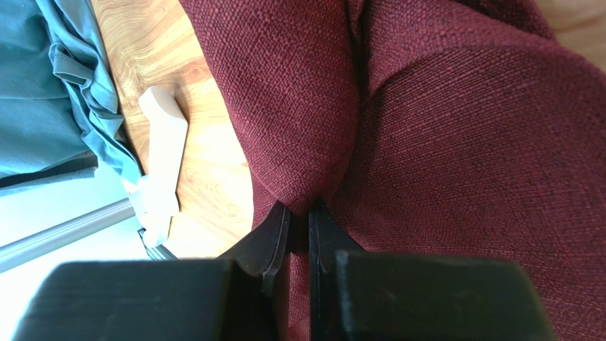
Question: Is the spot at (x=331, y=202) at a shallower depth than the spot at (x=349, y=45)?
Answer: Nope.

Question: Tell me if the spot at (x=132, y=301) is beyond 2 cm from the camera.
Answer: Yep.

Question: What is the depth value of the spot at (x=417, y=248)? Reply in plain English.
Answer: Close to 12.0 cm.

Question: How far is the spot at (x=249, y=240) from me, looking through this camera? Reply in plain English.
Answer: I'd estimate 9.2 cm.

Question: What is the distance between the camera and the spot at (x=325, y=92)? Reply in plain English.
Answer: 9.9 cm, roughly.

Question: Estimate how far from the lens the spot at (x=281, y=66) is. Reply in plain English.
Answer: Roughly 9.6 cm.

